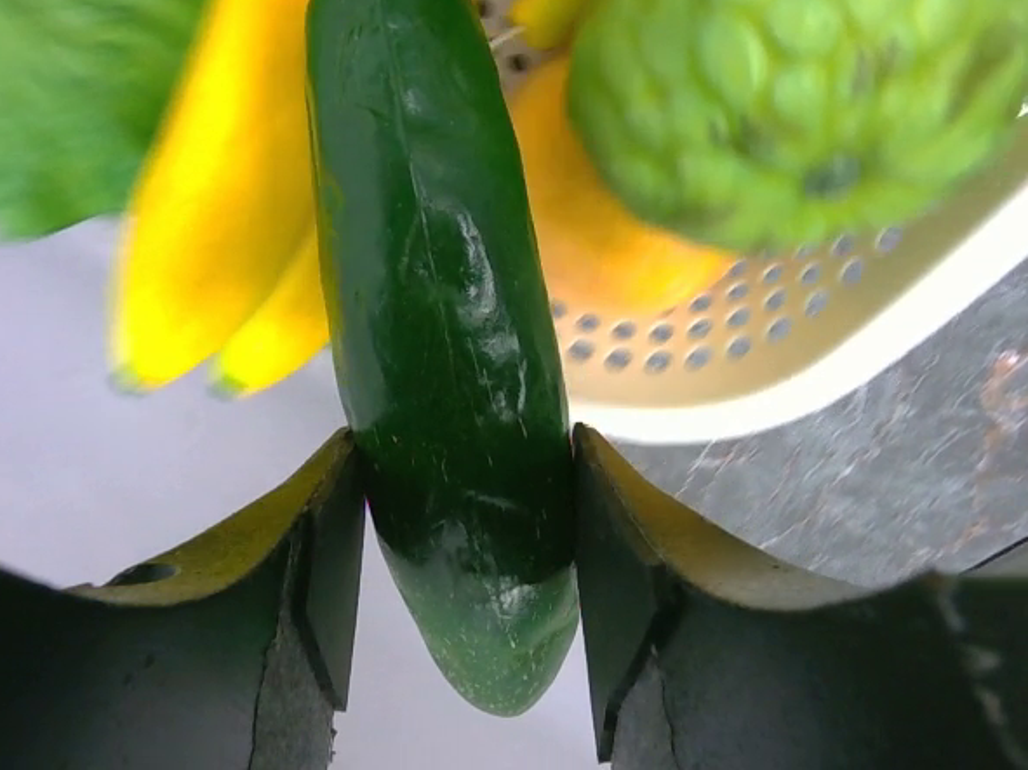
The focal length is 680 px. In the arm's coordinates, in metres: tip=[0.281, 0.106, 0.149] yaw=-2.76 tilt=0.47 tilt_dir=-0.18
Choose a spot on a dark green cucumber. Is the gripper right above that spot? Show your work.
Dark green cucumber: at (437, 336)
Spot straight below the gripper: (473, 440)
Error right in the image ≈ 0.001 m
Error up in the image ≈ 0.038 m
Image right, in the arm's axes = (cos(yaw), sin(yaw)) = (cos(-2.76), sin(-2.76)) = (-0.928, -0.372)
Image up, in the arm's axes = (-sin(yaw), cos(yaw)) = (0.372, -0.928)
Move = error right × image right + error up × image up = 0.001 × (-0.928, -0.372) + 0.038 × (0.372, -0.928) = (0.013, -0.036) m
Goal = tip + move = (0.281, 0.106) + (0.013, -0.036) = (0.294, 0.070) m
Length of the move = √(0.013² + (-0.036)²) = 0.038 m
Lined up (within 0.02 m)? 0.038 ≥ 0.02, so no
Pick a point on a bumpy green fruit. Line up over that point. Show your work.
Bumpy green fruit: at (794, 75)
Spot straight below the gripper: (473, 440)
Error right in the image ≈ 0.046 m
Error up in the image ≈ 0.079 m
Image right, in the arm's axes = (cos(yaw), sin(yaw)) = (cos(-2.76), sin(-2.76)) = (-0.928, -0.372)
Image up, in the arm's axes = (-sin(yaw), cos(yaw)) = (0.372, -0.928)
Move = error right × image right + error up × image up = 0.046 × (-0.928, -0.372) + 0.079 × (0.372, -0.928) = (-0.013, -0.090) m
Goal = tip + move = (0.281, 0.106) + (-0.013, -0.090) = (0.268, 0.016) m
Length of the move = √((-0.013)² + (-0.090)²) = 0.091 m
Lined up to begin with (within 0.02 m)? 0.091 ≥ 0.02, so no
